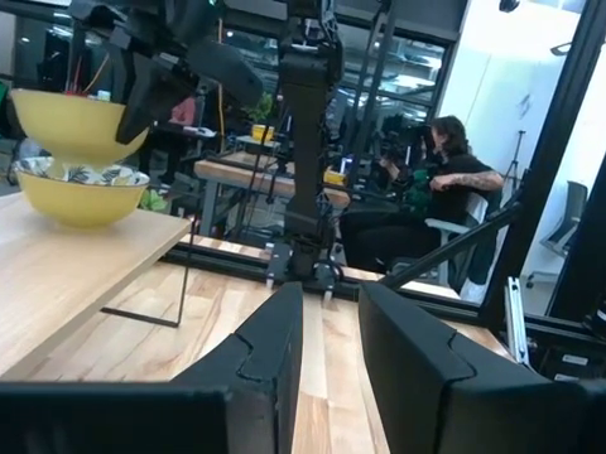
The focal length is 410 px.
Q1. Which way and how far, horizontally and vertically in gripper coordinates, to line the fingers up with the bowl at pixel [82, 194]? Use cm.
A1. 19.9 centimetres left; 3.7 centimetres down

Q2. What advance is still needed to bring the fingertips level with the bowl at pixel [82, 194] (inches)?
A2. 9.8 inches

